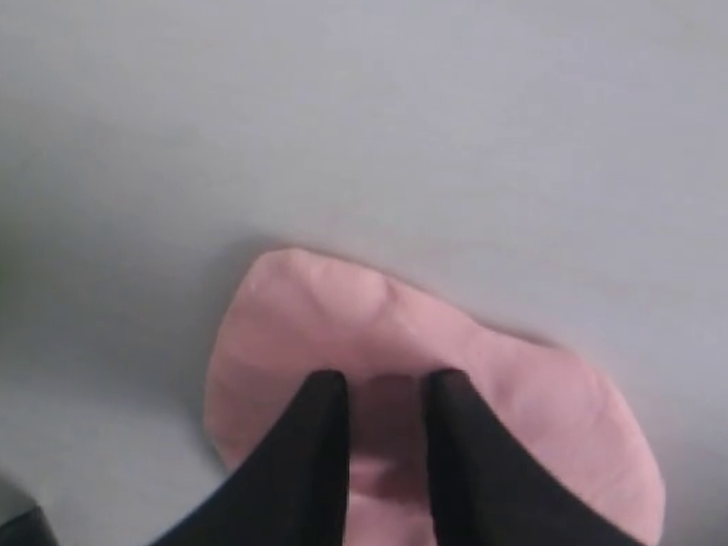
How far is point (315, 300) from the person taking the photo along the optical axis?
12.5 centimetres

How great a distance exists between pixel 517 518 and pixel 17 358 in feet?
0.352

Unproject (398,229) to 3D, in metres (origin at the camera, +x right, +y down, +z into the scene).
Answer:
(0.006, -0.008, 0.126)

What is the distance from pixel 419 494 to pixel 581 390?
0.035 meters

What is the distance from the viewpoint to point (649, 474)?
126 mm

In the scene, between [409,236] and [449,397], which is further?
[409,236]

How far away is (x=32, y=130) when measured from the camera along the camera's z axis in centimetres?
13.0

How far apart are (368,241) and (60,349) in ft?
0.212

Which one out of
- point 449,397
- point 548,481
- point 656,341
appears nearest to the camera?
point 548,481

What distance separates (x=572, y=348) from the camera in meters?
0.126

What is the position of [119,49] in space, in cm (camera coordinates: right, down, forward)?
(-4.5, -4.1, 12.5)

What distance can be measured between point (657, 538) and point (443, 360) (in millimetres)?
51

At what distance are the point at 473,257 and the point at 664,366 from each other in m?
0.040

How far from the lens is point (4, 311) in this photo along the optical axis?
13.8 centimetres

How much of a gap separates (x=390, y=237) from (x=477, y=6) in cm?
4.4

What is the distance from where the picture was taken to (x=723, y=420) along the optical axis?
0.126 m

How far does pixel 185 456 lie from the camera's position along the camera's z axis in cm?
13.9

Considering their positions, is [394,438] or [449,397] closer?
[449,397]

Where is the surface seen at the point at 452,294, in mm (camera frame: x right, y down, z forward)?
(16, 4, 127)

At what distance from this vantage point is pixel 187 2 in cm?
12.2

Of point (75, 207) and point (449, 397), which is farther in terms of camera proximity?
point (75, 207)

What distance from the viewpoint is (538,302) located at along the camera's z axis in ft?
0.412

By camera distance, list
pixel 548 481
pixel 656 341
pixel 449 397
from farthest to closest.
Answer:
pixel 656 341 → pixel 449 397 → pixel 548 481
